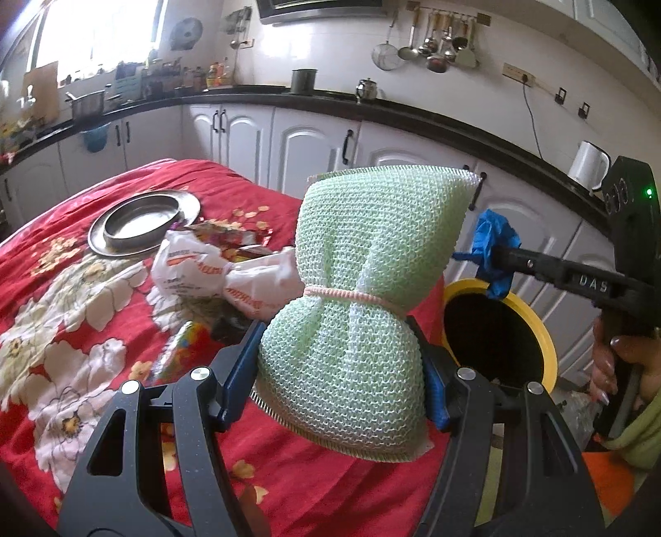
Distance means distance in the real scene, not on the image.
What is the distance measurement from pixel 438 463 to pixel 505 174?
0.724 metres

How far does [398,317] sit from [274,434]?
13.5 cm

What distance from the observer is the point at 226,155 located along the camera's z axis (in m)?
1.167

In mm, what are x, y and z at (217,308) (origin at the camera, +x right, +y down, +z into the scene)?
(-113, 45, 234)

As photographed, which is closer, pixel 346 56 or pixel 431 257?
pixel 431 257

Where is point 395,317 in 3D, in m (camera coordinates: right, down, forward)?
(0.025, 0.021, 0.092)

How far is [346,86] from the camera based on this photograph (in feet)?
3.909

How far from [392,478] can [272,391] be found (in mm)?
138

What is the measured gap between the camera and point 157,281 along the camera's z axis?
19.3cm

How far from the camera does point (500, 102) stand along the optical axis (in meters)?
0.813

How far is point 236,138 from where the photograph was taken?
3.524 feet

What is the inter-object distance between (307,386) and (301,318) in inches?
1.03

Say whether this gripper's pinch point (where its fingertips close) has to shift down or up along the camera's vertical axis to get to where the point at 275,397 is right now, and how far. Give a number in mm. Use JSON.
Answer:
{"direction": "down", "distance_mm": 18}

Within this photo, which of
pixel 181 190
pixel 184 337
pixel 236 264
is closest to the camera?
pixel 184 337

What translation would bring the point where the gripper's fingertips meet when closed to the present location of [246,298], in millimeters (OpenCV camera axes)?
(-69, -5, 73)

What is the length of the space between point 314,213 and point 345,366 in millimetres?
65

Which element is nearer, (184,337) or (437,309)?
(184,337)

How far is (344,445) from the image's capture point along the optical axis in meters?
0.074

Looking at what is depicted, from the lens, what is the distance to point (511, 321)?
41.1 centimetres

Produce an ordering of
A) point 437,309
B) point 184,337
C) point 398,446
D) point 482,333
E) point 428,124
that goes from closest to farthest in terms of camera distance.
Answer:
point 398,446 → point 184,337 → point 437,309 → point 482,333 → point 428,124

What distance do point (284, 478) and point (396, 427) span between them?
119 mm

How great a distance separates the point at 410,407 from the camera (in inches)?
2.81

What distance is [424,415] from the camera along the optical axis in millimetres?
73

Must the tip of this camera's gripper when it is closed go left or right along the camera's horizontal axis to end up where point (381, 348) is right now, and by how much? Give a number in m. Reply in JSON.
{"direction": "right", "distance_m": 0.018}

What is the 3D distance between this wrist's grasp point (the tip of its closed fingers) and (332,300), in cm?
3.9

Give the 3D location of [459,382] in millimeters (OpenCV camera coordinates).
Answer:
(42, 39, 68)

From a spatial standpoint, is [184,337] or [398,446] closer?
[398,446]
